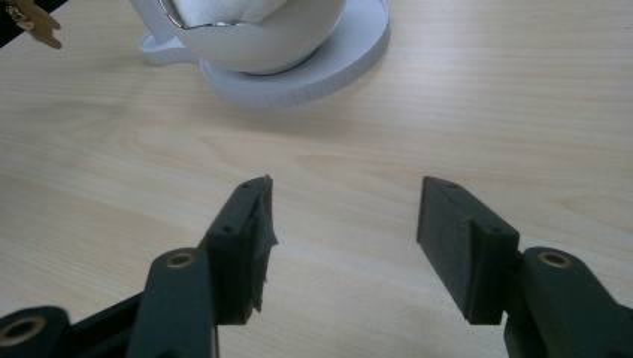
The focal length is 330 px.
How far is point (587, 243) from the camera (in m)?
0.14
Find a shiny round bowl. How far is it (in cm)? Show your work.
Pixel: (262, 48)
Edge pixels: (176, 37), (327, 37)
Apparent size = 327 - 176 = 151 px
Physical size ~ 10.1 cm
Distance = focal length * physical size / apparent size = 330 * 10.1 / 151 = 22.1 cm
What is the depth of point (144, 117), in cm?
27.7
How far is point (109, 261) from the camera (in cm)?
19.6
